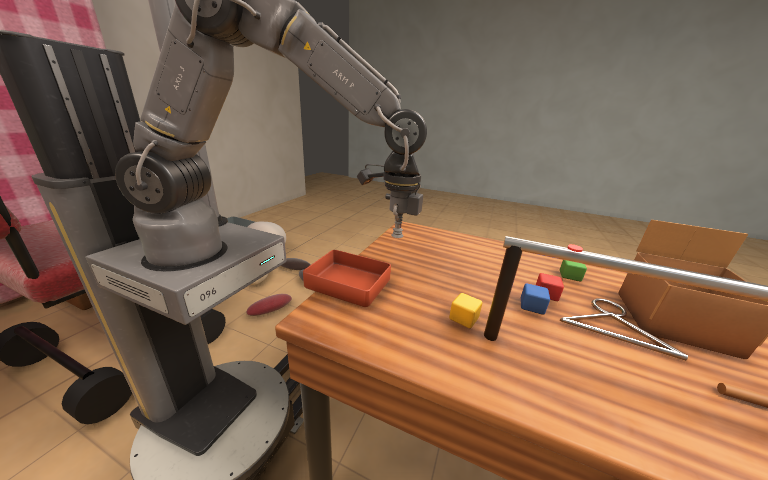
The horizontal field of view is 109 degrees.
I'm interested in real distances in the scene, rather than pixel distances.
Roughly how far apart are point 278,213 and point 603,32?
456.9cm

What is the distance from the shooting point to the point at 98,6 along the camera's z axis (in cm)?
181.5

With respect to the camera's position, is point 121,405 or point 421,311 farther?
point 121,405

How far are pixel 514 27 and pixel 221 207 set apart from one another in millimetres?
4359

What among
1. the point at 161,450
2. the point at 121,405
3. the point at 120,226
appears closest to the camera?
the point at 120,226

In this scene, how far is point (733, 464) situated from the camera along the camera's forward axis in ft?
1.282

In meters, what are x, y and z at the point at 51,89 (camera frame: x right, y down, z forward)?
(-0.613, -0.277, 0.511)

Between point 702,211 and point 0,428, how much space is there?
629.8 centimetres

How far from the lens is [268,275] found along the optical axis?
211.3cm

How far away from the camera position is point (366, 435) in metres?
1.100

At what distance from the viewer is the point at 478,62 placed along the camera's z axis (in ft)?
13.182

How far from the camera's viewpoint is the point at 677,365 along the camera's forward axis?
55.2 cm

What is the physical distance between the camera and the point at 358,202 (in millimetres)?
3987

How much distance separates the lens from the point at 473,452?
0.502m

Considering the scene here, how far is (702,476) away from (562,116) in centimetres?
453.2

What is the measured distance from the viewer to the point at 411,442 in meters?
1.086

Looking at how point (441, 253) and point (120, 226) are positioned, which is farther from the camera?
point (441, 253)

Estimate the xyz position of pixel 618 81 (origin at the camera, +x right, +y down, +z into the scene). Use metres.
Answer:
(2.973, -2.010, 3.514)

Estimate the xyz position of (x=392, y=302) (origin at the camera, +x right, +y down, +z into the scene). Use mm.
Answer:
(21, 155, 686)

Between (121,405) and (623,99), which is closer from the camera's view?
(121,405)

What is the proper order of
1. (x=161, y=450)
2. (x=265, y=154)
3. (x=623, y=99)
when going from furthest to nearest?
(x=623, y=99) > (x=265, y=154) > (x=161, y=450)

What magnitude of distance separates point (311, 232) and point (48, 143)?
238.3cm

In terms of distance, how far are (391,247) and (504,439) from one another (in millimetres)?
620
